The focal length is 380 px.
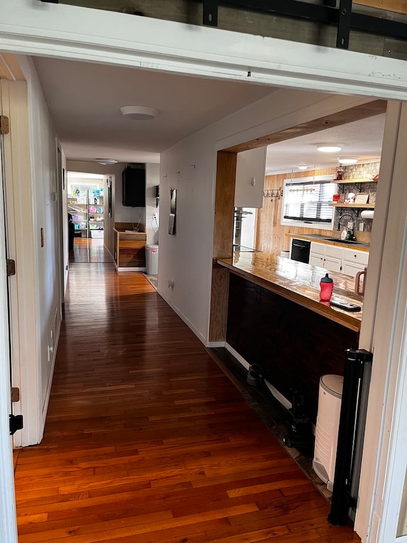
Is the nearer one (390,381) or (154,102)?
(390,381)

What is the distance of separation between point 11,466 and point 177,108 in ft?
9.64

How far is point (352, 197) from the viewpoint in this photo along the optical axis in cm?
673

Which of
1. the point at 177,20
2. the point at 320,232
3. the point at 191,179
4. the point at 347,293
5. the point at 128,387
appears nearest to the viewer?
the point at 177,20

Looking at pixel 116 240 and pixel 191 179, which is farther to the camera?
pixel 116 240

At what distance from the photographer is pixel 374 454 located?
5.47 ft

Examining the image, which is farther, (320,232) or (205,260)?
(320,232)

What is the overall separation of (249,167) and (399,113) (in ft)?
8.96

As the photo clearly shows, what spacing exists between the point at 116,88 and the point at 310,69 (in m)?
2.18

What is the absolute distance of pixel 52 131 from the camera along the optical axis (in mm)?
4070

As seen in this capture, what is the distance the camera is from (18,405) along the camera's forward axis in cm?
230

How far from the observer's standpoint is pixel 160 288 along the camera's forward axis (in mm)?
6441

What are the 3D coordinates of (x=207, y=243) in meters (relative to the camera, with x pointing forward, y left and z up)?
(4.12, -0.04, 0.30)

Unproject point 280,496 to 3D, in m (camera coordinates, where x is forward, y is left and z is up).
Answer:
(2.03, -0.41, -1.19)

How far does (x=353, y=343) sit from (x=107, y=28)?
2044mm

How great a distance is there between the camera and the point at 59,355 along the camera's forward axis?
3762 millimetres

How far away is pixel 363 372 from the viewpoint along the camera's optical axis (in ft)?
5.75

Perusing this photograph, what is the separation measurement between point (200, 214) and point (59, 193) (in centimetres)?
194

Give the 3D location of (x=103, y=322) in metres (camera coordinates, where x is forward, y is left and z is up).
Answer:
(4.82, 1.25, -0.64)

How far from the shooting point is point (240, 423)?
2.70 meters

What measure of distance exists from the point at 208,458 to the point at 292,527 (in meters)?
0.64

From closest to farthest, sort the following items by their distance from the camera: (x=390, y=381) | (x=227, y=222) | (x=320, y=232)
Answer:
(x=390, y=381), (x=227, y=222), (x=320, y=232)

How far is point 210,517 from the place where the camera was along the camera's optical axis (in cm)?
187
